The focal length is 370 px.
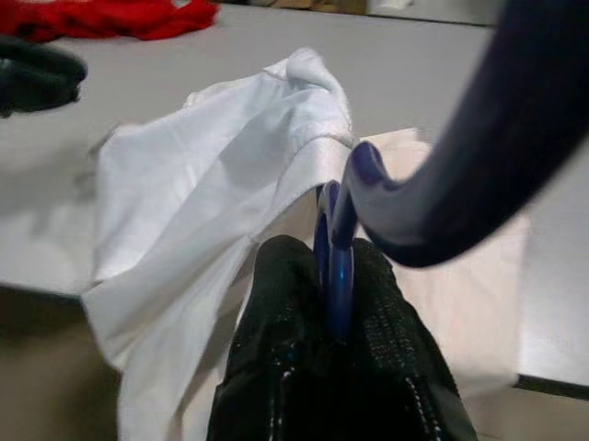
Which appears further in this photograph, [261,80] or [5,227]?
[5,227]

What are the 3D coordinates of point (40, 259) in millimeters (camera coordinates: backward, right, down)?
(-273, -189, 32)

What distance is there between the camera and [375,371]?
57mm

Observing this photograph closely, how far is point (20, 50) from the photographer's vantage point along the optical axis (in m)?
0.212

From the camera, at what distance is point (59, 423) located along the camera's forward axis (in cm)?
76.7

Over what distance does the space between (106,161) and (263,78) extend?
129 mm

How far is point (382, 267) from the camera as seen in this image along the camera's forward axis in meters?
0.074

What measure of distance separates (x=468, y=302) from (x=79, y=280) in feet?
0.891

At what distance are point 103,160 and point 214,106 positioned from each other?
0.093m

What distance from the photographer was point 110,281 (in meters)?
0.216

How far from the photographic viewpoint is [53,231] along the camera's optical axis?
0.294 metres

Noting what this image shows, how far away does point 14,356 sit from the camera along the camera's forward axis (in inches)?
32.51

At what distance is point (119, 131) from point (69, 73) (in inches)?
1.95

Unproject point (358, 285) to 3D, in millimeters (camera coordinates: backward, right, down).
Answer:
(-69, 12, 13)

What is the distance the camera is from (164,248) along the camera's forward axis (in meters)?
0.224

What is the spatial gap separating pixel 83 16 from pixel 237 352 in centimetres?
71.4

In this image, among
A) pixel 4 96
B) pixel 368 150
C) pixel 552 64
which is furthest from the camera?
pixel 4 96

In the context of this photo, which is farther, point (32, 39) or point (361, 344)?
point (32, 39)

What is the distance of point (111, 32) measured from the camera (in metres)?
0.621

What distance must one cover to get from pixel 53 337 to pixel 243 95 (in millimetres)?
871

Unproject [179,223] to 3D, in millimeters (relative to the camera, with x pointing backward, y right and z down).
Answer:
(-230, -71, 4)

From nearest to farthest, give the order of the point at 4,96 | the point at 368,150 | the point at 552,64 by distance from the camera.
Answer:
the point at 552,64
the point at 368,150
the point at 4,96
